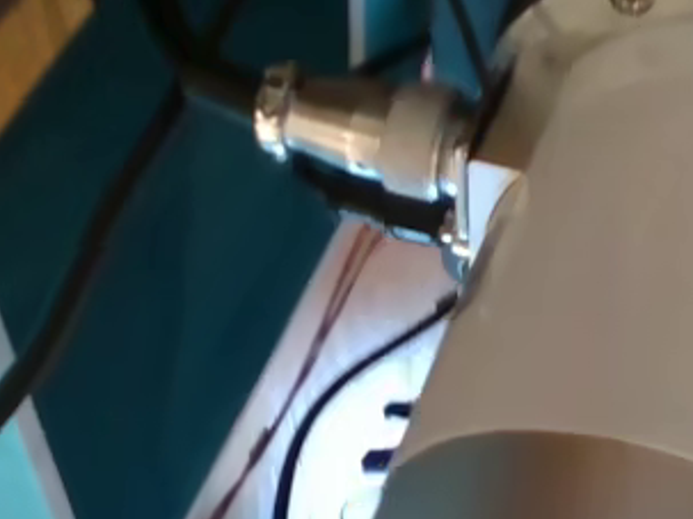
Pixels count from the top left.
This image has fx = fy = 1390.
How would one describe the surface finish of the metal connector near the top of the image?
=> The connector has a shiny, reflective metallic finish.
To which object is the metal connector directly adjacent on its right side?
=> The pale robot arm link
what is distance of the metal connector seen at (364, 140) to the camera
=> About 0.298 m.
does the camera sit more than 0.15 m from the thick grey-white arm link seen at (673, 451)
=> Yep.
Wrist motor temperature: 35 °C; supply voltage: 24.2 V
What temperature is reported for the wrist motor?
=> 35 °C
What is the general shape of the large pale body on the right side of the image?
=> Roughly cylindrical
